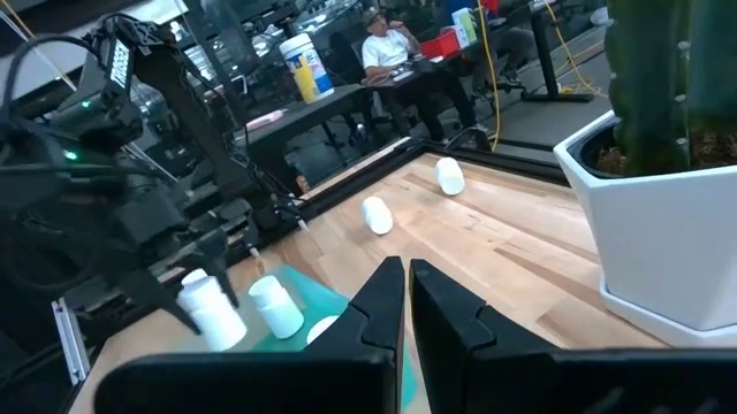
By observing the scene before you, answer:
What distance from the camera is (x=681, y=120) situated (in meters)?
0.210

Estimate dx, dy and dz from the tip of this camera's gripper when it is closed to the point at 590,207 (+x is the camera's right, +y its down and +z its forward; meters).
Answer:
(0.127, -0.019, 0.128)

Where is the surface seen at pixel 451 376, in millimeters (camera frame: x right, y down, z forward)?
(14, 30, 66)

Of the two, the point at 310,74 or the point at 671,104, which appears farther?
the point at 310,74

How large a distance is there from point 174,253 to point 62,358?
478mm

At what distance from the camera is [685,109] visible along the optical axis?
0.209m

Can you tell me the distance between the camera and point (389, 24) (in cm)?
345.1

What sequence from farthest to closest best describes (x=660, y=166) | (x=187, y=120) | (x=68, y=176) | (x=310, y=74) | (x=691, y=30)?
(x=310, y=74) → (x=187, y=120) → (x=68, y=176) → (x=660, y=166) → (x=691, y=30)

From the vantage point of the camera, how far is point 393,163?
820 millimetres

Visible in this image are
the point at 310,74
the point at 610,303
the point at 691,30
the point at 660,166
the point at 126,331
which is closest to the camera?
the point at 691,30

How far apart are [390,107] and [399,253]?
2485 millimetres

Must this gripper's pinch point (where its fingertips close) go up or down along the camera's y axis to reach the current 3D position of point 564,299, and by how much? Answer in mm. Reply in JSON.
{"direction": "down", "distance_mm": 63}

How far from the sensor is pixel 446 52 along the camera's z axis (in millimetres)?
2515

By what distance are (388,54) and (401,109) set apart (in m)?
0.764

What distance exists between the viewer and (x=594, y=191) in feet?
0.731

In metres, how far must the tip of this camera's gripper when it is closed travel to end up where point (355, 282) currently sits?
0.398

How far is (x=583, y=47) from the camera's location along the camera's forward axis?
3.715m

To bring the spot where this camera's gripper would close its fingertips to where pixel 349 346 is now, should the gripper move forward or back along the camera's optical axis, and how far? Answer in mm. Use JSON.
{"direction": "back", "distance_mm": 51}

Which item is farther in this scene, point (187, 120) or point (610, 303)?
point (187, 120)

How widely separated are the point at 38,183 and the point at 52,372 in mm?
541

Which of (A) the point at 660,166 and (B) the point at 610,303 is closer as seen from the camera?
(A) the point at 660,166

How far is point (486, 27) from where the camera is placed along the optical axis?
260.7cm

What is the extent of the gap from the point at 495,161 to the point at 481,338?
1.953 feet

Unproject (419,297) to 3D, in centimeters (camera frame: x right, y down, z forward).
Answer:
(1.0, 2.1, 8.6)

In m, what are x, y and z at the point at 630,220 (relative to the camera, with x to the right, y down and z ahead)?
(0.153, 0.007, 0.222)

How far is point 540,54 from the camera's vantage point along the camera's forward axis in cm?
318.2

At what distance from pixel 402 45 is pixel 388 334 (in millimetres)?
3656
